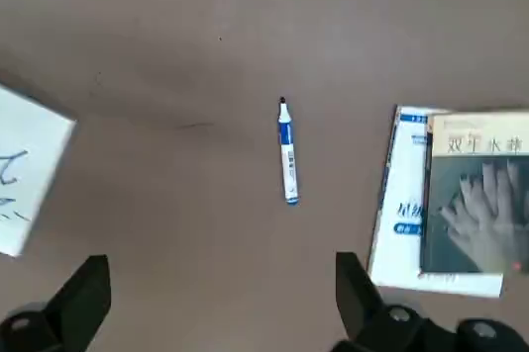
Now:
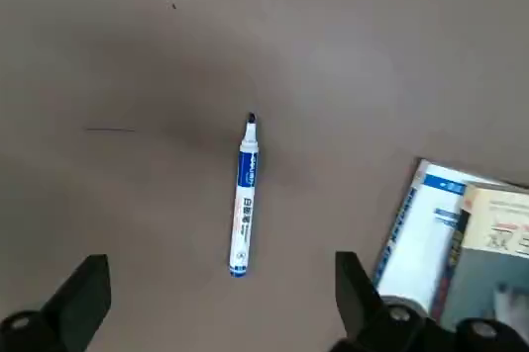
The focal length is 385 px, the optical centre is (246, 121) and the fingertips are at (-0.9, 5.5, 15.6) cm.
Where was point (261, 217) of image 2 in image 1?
[301, 161]
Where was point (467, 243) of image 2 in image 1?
[434, 153]
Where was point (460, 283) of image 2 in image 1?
[435, 180]
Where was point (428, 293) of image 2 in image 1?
[418, 192]
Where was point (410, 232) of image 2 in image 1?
[399, 154]
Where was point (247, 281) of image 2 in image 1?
[299, 206]
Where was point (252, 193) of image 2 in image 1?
[292, 148]
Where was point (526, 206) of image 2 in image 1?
[467, 121]
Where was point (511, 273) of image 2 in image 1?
[467, 166]
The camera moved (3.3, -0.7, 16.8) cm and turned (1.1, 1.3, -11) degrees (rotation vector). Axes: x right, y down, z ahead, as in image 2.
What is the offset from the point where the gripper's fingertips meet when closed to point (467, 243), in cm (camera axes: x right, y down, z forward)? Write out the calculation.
Match in image 1: (434, 153)
Lens distortion: small
Corrected for the turn = (434, 153) rotated by (-1.1, -1.3, 11) degrees = (414, 194)
Parallax in x = 414 - 467 = -53 px
Pixels from centre = 414 - 246 = 168 px
Depth = (focal length * move right - pixels from centre * move ahead) / parallax = (385 * 3.3 - 168 * 16.8) / (-53) = (1270.5 - 2822.4) / (-53) = -1551.9 / (-53) = 29.3 cm
Right of the camera: about 17.0 cm
Down from the camera: about 9.4 cm
Offset = (right, down, depth) - fingertips = (17.0, 9.4, 29.3) - (-0.9, 5.5, 15.6) = (17.9, 3.9, 13.7) cm
Between the fingers? no
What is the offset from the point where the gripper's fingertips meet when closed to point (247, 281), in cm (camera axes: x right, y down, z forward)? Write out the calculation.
Match in image 1: (299, 206)
Lens distortion: small
Corrected for the turn = (299, 206) rotated by (-1.1, -1.3, 11) degrees = (272, 221)
Parallax in y = 221 - 281 = -60 px
Pixels from centre = 221 - 121 = 100 px
Depth = (focal length * move down - pixels from centre * move ahead) / parallax = (385 * (-0.7) - 100 * 16.8) / (-60) = (-269.5 - 1680) / (-60) = -1949.5 / (-60) = 32.5 cm
Right of the camera = (x - centre x) * depth / focal length = (247 - 246) * 32.5 / 385 = 0.1 cm
Down from the camera = (y - centre y) * depth / focal length = (281 - 121) * 32.5 / 385 = 13.5 cm
Offset = (right, down, depth) - fingertips = (0.1, 13.5, 32.5) - (-0.9, 5.5, 15.6) = (1.0, 8.0, 16.9) cm
Between the fingers? no
